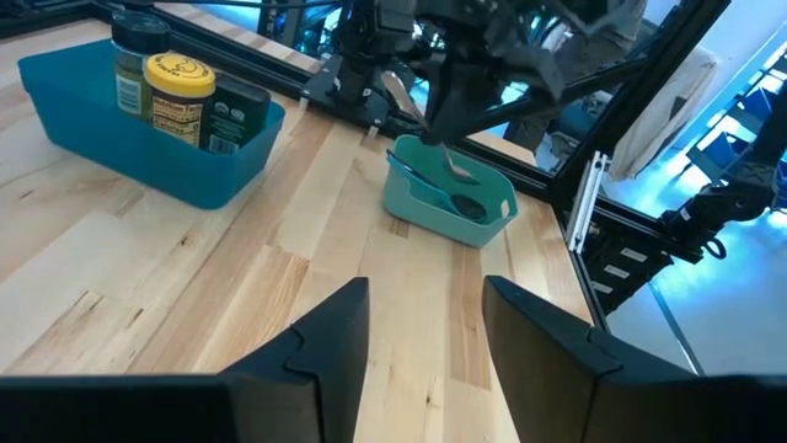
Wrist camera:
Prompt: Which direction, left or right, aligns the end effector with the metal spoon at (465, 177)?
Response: Right!

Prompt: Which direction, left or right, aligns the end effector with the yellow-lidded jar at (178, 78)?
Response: Left!

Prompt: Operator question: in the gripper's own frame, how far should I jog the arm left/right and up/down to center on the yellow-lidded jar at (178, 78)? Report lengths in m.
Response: Shift 0.176 m to the left and 0.058 m up.

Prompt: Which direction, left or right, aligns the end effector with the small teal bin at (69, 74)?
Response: Left!

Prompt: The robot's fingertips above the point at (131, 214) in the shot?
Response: No.

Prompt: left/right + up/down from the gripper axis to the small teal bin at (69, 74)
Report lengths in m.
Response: To line the gripper up with the small teal bin at (69, 74) in its own frame, it should move 0.304 m to the left and 0.062 m up.

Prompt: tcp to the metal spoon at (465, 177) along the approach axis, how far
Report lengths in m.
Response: That'd be 0.409 m.

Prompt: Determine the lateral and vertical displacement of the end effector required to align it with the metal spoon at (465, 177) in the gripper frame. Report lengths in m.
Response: Aligning the claw with the metal spoon at (465, 177) in the gripper's own frame takes 0.078 m to the right and 0.063 m down.

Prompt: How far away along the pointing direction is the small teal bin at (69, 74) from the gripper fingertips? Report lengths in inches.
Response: About 11.0 in, forward only.

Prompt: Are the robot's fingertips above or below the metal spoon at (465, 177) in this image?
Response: The robot's fingertips appear below the metal spoon at (465, 177) in the image.

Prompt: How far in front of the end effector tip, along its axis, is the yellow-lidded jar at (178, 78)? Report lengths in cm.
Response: Estimated 22.3 cm.

